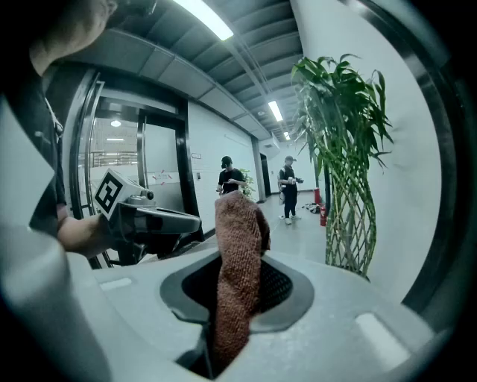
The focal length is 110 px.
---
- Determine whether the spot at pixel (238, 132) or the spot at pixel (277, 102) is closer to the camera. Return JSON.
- {"estimate": "spot at pixel (277, 102)"}
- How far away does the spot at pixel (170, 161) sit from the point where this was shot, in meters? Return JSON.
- {"estimate_m": 1.99}
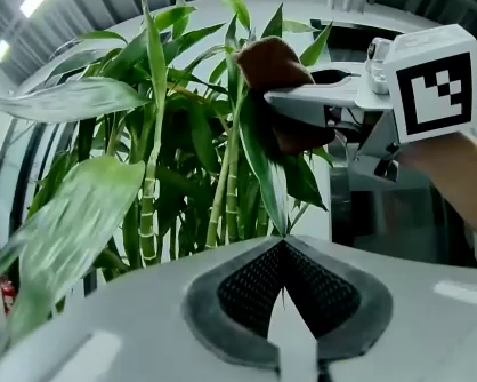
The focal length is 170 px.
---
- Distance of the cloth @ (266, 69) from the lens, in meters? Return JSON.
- {"estimate_m": 0.14}
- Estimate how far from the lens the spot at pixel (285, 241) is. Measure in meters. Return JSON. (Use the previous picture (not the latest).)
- {"estimate_m": 1.91}
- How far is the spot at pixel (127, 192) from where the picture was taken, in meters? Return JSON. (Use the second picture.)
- {"estimate_m": 0.14}
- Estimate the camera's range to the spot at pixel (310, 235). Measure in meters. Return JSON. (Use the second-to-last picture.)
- {"estimate_m": 1.91}
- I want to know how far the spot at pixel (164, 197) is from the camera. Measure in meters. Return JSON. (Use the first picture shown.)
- {"estimate_m": 1.84}
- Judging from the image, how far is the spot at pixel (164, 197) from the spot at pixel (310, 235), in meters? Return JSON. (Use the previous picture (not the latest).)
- {"estimate_m": 2.85}
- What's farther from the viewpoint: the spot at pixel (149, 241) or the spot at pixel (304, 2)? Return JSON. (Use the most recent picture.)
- {"estimate": "spot at pixel (304, 2)"}
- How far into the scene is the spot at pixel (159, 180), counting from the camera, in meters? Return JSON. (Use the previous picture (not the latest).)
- {"estimate_m": 1.76}
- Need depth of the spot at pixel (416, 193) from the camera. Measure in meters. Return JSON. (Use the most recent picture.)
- {"estimate_m": 0.57}
